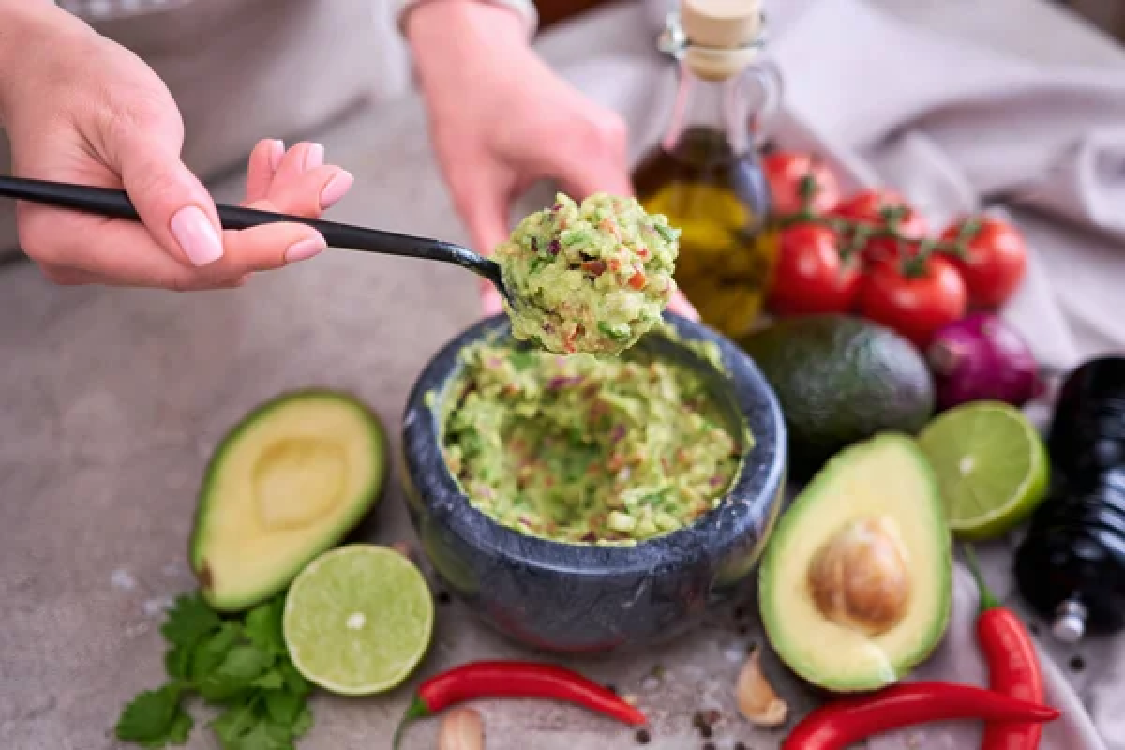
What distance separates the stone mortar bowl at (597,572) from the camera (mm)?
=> 536mm.
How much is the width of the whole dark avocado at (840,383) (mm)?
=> Probably around 69mm.
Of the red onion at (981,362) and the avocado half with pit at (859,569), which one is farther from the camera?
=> The farther one is the red onion.
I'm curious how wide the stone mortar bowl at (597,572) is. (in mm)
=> I'd say 129mm.
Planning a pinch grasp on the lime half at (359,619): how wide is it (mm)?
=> My estimate is 56mm.
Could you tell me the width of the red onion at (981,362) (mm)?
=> Looks like 50mm.
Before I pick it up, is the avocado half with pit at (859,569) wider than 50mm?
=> yes
